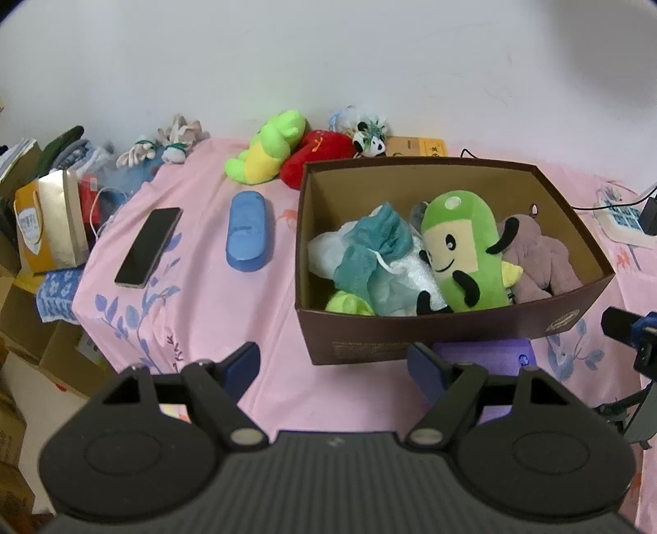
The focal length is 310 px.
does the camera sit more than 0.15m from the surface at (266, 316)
Yep.
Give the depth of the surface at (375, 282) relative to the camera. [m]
Roughly 0.275m.
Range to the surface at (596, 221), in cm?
Its depth is about 41.5cm.
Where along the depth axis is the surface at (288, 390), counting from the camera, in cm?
I'd say 28.3cm.
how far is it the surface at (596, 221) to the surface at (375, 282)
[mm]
About 482mm apart.
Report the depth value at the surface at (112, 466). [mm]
The depth is 39mm.
